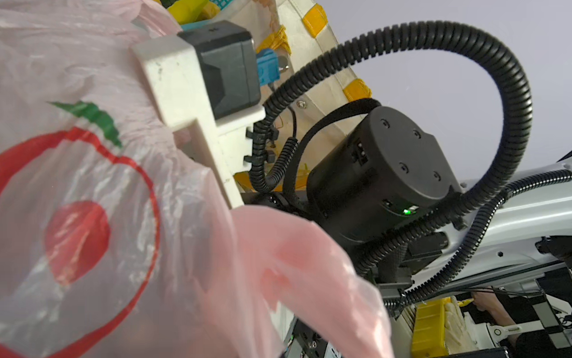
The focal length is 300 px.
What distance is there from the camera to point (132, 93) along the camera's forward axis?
106 mm

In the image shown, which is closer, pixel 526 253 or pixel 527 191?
pixel 527 191

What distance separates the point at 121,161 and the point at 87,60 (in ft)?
0.132

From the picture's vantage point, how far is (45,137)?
0.076m

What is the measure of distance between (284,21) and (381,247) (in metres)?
0.409

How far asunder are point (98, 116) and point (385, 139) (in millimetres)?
136

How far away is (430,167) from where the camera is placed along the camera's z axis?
17.9 centimetres

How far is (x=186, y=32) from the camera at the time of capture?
11.9 cm

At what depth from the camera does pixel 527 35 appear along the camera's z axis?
600mm

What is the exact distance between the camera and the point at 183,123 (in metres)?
0.110

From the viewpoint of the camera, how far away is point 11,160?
0.069m

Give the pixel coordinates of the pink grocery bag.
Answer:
[29, 225]

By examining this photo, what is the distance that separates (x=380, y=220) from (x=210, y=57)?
0.416 feet

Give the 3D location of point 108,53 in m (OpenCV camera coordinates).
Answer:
(-0.066, -0.044, 0.111)

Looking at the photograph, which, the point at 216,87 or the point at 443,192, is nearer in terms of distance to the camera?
the point at 216,87

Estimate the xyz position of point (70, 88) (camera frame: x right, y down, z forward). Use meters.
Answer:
(-0.066, -0.026, 0.090)

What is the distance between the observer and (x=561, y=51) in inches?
23.38

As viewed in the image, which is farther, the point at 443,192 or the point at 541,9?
the point at 541,9
